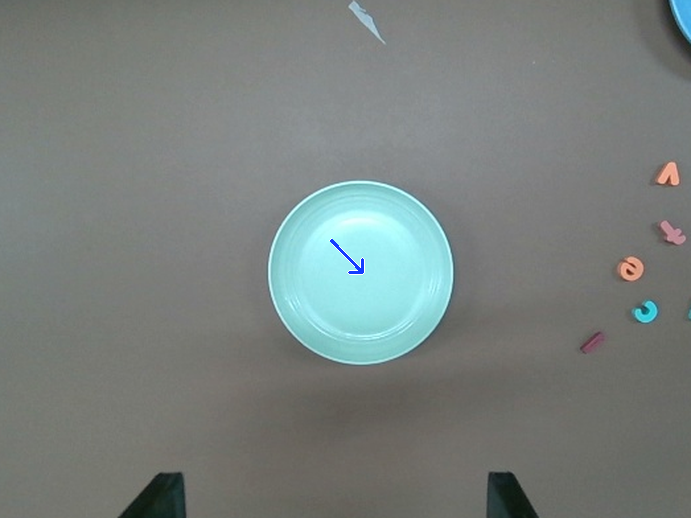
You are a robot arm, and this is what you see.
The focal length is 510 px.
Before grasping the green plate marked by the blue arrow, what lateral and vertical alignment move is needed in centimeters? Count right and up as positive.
(0.1, 4.5)
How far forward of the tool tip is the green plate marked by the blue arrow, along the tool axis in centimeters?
40.8
